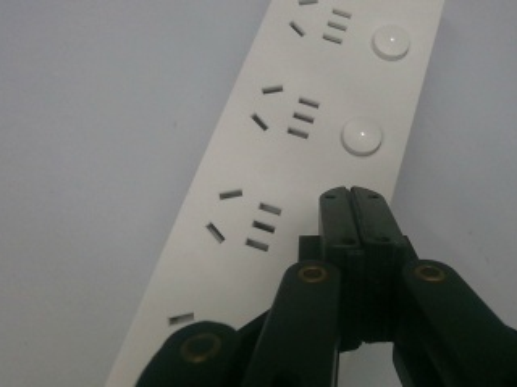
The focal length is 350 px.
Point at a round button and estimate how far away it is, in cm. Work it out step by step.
Position in the image: (390, 37)
Opposite edges: (372, 43), (409, 43)
Span in pixels = 409 - 372 = 37 px
Actual span ~ 1.5 cm
Distance from the camera = focal length * actual span / span in pixels = 350 * 1.5 / 37 = 14.2 cm
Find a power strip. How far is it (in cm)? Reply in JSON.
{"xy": [311, 134], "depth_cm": 13.1}
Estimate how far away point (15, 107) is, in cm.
15.5
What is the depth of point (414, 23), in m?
0.15
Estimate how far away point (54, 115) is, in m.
0.16
